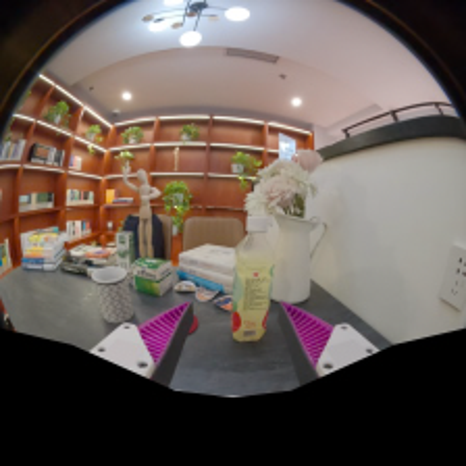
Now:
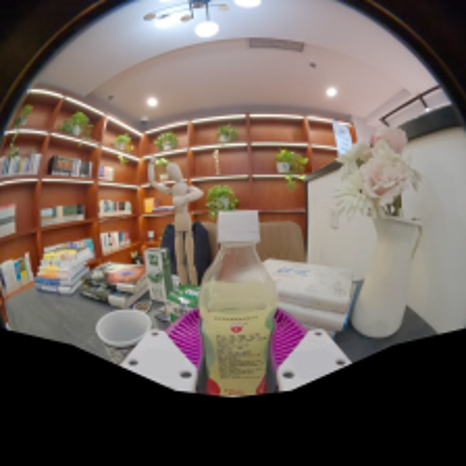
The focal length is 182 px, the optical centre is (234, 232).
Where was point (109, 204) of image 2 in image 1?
[75, 194]
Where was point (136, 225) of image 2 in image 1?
[97, 215]
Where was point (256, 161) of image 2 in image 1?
[213, 160]
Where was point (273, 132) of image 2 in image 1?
[233, 134]
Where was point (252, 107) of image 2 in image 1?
[217, 109]
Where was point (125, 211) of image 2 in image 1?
[88, 200]
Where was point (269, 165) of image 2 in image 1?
[224, 165]
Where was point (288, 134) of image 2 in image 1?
[246, 137]
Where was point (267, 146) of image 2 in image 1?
[225, 147]
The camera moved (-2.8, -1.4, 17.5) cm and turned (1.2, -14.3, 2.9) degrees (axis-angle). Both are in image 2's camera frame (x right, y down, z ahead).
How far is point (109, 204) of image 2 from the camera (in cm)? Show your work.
In image 1: (75, 194)
Lens distortion: too large to triangulate
Depth by eye: about 191.4 cm
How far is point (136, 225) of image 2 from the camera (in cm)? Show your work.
In image 1: (97, 215)
Lens distortion: too large to triangulate
Depth by eye: about 255.3 cm
